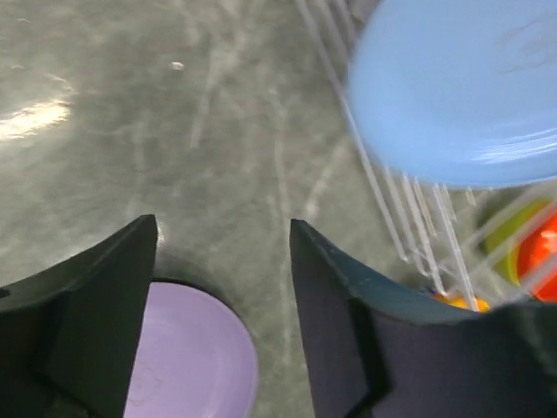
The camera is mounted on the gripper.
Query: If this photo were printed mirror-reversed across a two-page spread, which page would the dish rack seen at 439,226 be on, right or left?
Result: left
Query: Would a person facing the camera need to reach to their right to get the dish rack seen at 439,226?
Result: no
